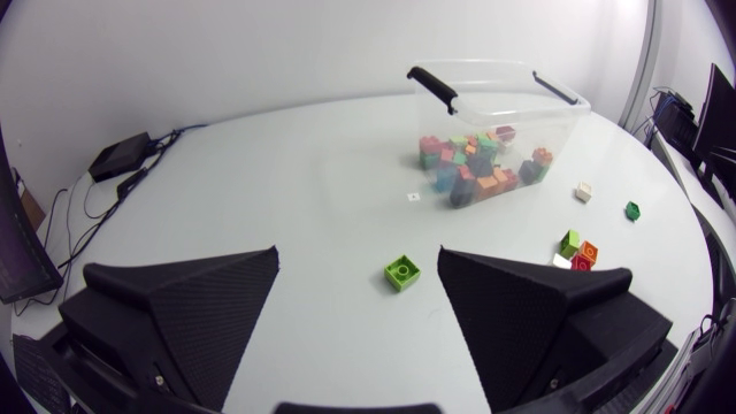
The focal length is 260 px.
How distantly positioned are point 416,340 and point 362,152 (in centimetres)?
34.9

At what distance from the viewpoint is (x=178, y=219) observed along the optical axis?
15.73 inches

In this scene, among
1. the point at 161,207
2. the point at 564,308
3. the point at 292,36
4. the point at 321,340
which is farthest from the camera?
the point at 292,36

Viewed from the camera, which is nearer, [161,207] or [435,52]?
[161,207]

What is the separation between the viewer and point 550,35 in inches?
22.21

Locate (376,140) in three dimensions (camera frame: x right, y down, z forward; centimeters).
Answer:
(4.0, -9.5, 52.5)

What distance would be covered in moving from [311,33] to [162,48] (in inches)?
16.05

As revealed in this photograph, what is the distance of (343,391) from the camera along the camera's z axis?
21.3cm

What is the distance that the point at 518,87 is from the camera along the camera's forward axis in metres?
0.43

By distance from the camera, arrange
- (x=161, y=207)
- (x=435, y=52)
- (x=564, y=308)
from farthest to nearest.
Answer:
(x=435, y=52) > (x=161, y=207) > (x=564, y=308)

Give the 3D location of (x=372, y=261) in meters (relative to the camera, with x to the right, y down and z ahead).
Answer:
(0.019, 0.097, 0.331)

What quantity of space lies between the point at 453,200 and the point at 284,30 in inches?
20.86

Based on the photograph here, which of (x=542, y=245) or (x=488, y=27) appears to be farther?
(x=488, y=27)

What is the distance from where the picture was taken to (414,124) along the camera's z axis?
22.19 inches

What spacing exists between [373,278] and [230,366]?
265 millimetres

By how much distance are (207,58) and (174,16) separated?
159mm

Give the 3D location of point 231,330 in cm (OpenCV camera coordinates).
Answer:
(-3.9, 4.4, 6.5)

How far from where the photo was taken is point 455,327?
256 millimetres

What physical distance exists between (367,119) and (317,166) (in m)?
0.19

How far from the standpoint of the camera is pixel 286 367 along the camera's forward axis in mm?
233

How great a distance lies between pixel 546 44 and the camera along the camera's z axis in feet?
1.94

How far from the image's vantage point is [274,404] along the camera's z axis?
19.9 cm

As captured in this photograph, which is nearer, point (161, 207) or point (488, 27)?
point (161, 207)
